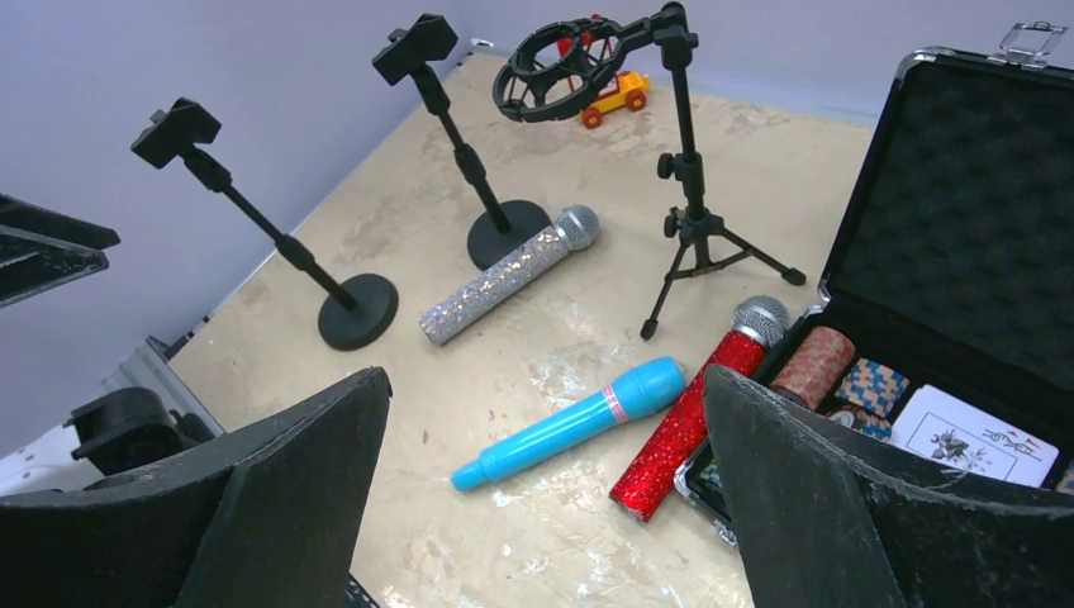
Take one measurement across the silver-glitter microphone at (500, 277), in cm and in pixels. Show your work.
Real span: about 22.8 cm
Edges: (424, 329), (594, 215)
Span in pixels = sqrt((594 - 424)^2 + (329 - 215)^2) = 205 px
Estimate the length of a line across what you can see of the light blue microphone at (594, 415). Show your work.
Real span: about 23.3 cm
Edges: (455, 485), (680, 372)
Span in pixels = sqrt((680 - 455)^2 + (485 - 372)^2) = 252 px
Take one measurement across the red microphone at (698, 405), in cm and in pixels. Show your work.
Real span: about 22.4 cm
Edges: (624, 508), (775, 300)
Span in pixels = sqrt((775 - 624)^2 + (508 - 300)^2) = 257 px
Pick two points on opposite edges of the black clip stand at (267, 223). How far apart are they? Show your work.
Real span: about 31.3 cm
Edges: (156, 113), (380, 334)
Span in pixels = sqrt((380 - 156)^2 + (334 - 113)^2) = 315 px
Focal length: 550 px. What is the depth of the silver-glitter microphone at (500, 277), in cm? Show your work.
Distance = focal length * real span / span in pixels = 550 * 22.8 / 205 = 61.2 cm
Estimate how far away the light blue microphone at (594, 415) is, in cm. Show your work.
Distance = focal length * real span / span in pixels = 550 * 23.3 / 252 = 50.9 cm
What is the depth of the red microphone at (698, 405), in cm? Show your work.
Distance = focal length * real span / span in pixels = 550 * 22.4 / 257 = 47.9 cm
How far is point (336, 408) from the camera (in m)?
0.113
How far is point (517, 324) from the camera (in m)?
0.620
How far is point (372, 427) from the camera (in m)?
0.135
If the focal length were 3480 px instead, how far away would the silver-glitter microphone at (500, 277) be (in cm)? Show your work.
Distance = focal length * real span / span in pixels = 3480 * 22.8 / 205 = 387.0 cm
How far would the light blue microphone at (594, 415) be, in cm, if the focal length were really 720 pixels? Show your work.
Distance = focal length * real span / span in pixels = 720 * 23.3 / 252 = 66.6 cm
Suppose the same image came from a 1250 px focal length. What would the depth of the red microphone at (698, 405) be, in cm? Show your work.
Distance = focal length * real span / span in pixels = 1250 * 22.4 / 257 = 108.9 cm
